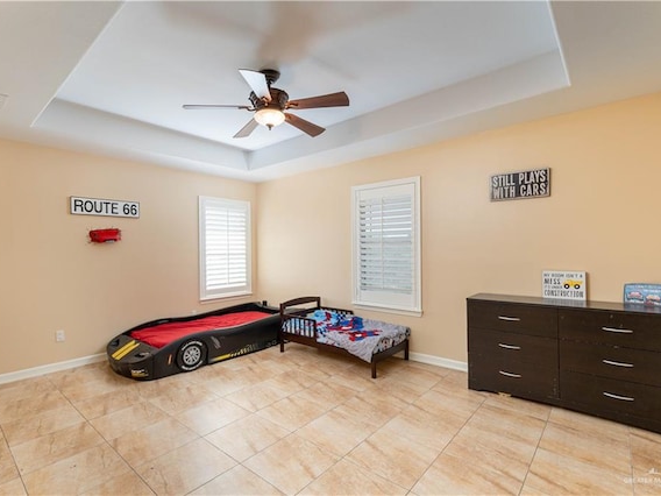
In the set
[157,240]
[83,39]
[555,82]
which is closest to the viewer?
[83,39]

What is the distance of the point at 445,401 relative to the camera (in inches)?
127

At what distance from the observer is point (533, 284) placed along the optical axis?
3551 millimetres

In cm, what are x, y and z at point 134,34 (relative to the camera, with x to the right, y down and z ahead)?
(-141, -153, 243)

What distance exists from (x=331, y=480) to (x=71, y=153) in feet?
14.9

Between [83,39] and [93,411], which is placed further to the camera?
[93,411]

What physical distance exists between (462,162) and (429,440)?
2.86 metres

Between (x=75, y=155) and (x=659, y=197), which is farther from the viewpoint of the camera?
(x=75, y=155)

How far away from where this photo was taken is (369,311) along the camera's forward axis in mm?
4782

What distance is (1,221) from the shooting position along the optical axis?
3599 millimetres

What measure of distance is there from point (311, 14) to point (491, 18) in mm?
1234

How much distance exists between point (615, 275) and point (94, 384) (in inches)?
202

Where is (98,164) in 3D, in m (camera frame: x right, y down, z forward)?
(-2.98, -1.07, 4.33)

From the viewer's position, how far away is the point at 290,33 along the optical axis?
8.24 feet

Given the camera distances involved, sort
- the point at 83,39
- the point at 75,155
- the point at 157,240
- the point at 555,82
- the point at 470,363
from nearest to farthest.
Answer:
the point at 83,39
the point at 555,82
the point at 470,363
the point at 75,155
the point at 157,240

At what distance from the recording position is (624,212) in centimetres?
313

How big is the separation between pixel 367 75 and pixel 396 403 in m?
2.99

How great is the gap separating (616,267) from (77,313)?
18.8 feet

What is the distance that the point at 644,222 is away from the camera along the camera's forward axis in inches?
120

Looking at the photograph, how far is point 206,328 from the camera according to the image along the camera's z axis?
452 centimetres

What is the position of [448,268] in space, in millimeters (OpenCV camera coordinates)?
(1368, 238, 4095)

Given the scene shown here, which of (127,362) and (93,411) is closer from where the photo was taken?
(93,411)

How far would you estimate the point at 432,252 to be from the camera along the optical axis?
421cm
